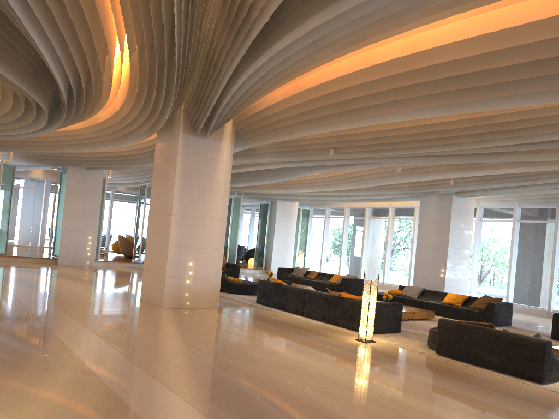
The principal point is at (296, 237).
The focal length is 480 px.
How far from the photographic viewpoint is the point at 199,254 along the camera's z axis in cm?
1004

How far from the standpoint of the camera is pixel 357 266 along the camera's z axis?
22049 mm

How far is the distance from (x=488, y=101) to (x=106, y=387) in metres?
5.66

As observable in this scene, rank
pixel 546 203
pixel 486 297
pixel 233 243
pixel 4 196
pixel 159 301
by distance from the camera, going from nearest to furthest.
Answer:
pixel 159 301, pixel 486 297, pixel 546 203, pixel 4 196, pixel 233 243

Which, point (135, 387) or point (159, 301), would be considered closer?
point (135, 387)

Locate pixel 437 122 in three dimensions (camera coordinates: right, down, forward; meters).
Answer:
(2.43, -1.98, 8.32)

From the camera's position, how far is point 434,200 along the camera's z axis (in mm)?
15791

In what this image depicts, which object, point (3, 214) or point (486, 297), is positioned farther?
point (3, 214)

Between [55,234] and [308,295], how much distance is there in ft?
39.8

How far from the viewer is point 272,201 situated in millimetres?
23218

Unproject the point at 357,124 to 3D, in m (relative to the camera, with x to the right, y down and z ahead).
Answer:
(1.00, -1.83, 7.83)

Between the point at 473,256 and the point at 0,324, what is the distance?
14790 mm

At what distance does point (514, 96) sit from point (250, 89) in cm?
362

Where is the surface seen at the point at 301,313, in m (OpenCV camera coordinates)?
(0.11, 1.61, 10.25)

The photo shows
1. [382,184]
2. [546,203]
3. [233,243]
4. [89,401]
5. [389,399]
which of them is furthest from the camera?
[233,243]

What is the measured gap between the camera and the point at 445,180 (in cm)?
1381

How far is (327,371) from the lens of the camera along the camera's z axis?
5963 millimetres

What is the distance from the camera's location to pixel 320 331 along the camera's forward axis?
8.67 metres

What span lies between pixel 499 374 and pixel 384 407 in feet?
8.69

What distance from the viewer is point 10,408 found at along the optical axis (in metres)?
3.85

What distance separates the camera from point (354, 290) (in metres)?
15.7

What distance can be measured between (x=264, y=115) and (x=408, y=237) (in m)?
12.2

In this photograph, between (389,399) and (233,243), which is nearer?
(389,399)
